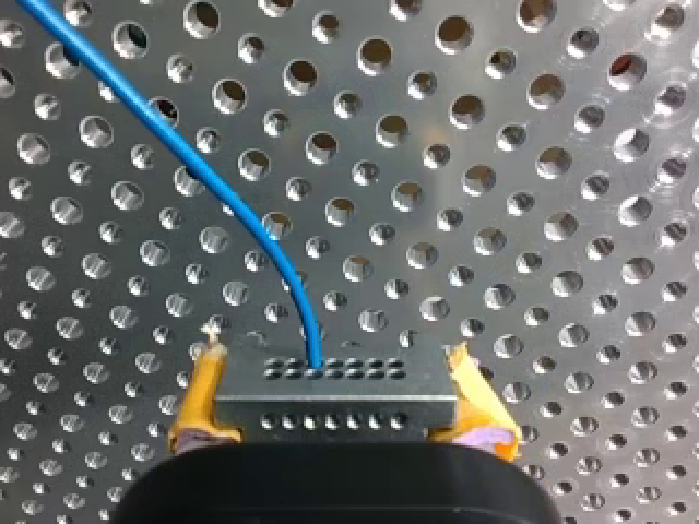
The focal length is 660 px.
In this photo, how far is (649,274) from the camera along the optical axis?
0.667 feet

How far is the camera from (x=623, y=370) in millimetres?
221

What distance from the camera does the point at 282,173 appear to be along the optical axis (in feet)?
0.620

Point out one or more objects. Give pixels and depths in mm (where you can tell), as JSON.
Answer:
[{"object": "cable", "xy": [186, 151]}, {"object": "connector", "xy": [337, 378], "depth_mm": 126}]

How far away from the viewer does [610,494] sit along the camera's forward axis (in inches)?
9.89

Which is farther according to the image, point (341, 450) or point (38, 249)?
point (38, 249)

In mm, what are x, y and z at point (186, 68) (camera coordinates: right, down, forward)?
(-44, -53, 179)

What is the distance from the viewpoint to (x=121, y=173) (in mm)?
191

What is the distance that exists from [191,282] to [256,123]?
0.058 m

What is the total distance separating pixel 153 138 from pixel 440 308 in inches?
4.05

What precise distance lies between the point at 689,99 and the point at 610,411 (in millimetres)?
108

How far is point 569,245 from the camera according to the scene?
0.650ft

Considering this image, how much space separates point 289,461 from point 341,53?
11.5 centimetres

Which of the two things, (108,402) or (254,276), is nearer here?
(254,276)

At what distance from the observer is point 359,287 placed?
20.8 centimetres

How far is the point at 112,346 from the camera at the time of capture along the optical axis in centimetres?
22.7

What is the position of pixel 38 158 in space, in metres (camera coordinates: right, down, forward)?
(-0.091, -0.030, 0.191)

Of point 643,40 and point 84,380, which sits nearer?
point 643,40
